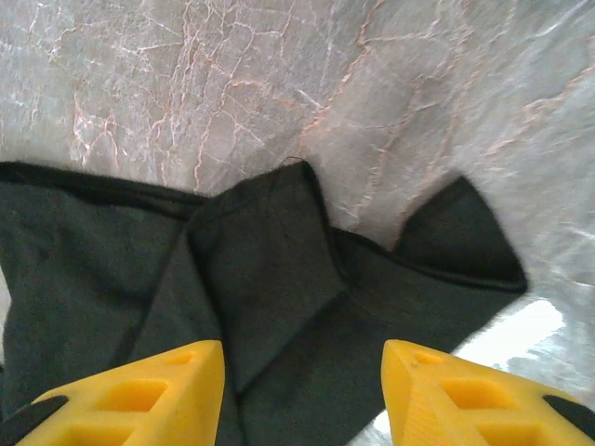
The real-world distance between the grey worktop seen at (279, 84) and the point at (26, 196) is approximately 13.0 cm.
The real-world distance between the point at (376, 99) and the point at (317, 32) is approximately 3.1 cm.
The real-world distance between the point at (33, 193) and the point at (503, 137) is approximately 19.5 cm.
The real-world distance between the point at (401, 65) and the point at (378, 258) is approximately 6.6 cm.
The z-distance from the camera to the point at (33, 193) is 16.5 cm.
